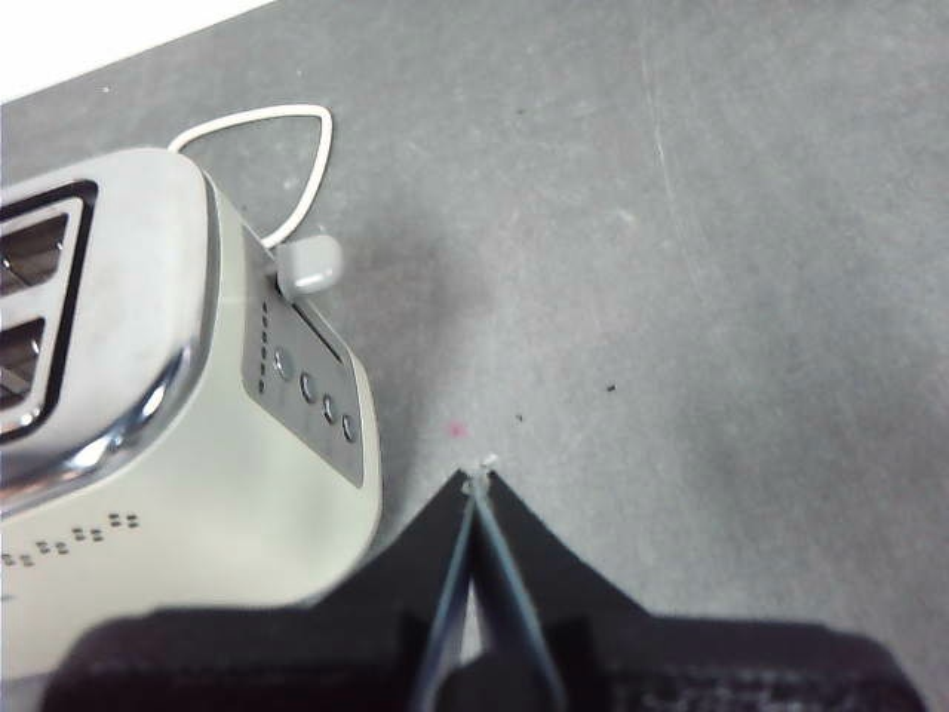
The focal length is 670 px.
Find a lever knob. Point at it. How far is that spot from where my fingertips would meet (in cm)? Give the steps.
Where the fingertips would meet: pixel (485, 483), depth ≈ 13.4 cm
Lever knob: pixel (309, 264), depth ≈ 27.9 cm
Ahead = object depth − fingertip depth = 27.9 − 13.4 = 14.5 cm
Right of the fingertips ≈ -7.4 cm
Down from the fingertips ≈ -6.3 cm
Total distance = √(ahead² + right² + down²) = √(14.5² + (-7.4)² + (-6.3)²) = 17.5 cm
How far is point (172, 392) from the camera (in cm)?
20.8
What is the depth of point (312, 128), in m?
0.55
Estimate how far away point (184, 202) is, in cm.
25.0
